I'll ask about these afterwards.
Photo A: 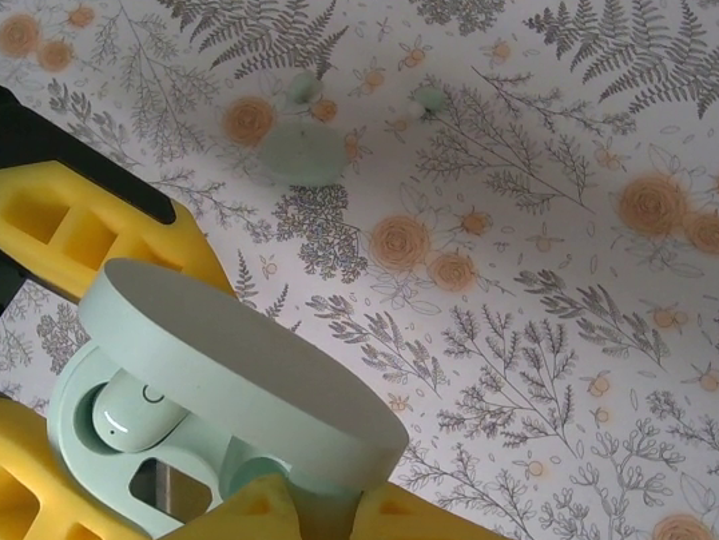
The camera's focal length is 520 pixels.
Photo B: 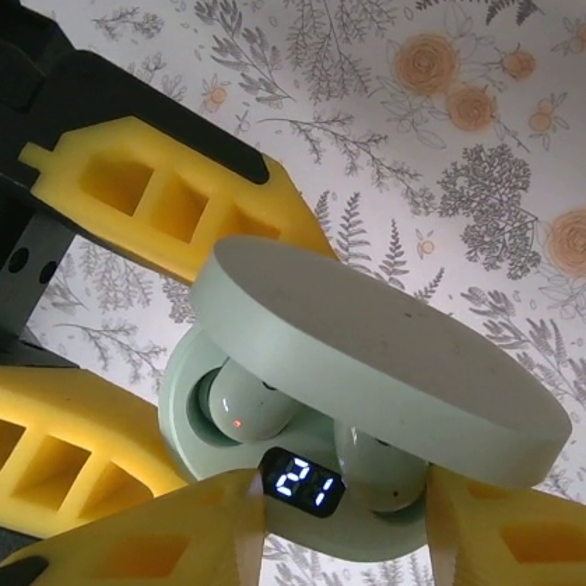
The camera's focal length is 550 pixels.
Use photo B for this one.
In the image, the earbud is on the right.
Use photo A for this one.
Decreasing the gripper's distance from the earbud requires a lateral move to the left.
